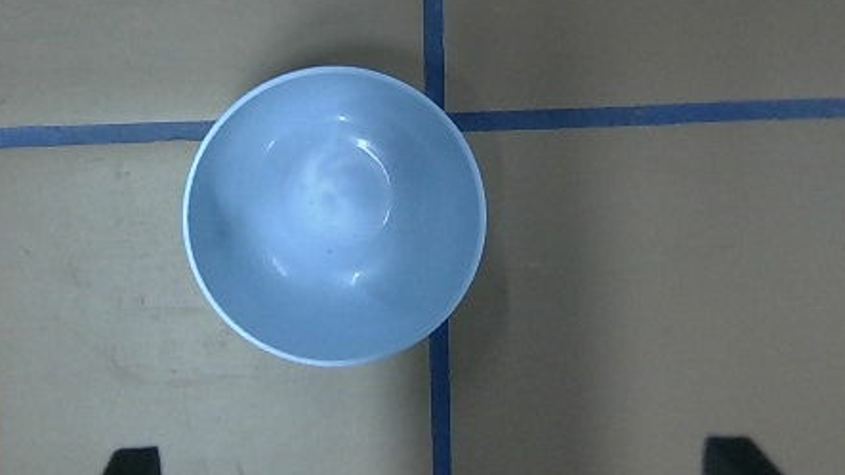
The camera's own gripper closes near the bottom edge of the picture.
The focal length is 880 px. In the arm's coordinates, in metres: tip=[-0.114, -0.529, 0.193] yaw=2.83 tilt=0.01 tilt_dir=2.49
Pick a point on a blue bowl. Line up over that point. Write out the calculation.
Blue bowl: at (334, 199)
Spot straight below the gripper: (379, 191)
Gap right in the picture ≈ -0.023 m
Gap up in the picture ≈ -0.003 m
Picture right, in the arm's axes = (cos(yaw), sin(yaw)) = (cos(2.83), sin(2.83)) = (-0.952, 0.307)
Picture up, in the arm's axes = (-sin(yaw), cos(yaw)) = (-0.307, -0.952)
Move = gap right × picture right + gap up × picture up = -0.023 × (-0.952, 0.307) + (-0.003) × (-0.307, -0.952) = (0.023, -0.004) m
New position = tip + move = (-0.114, -0.529) + (0.023, -0.004) = (-0.091, -0.533) m
Length of the move = √(0.023² + (-0.004)²) = 0.023 m
Lined up to begin with (within 0.02 m)? 0.023 ≥ 0.02, so no
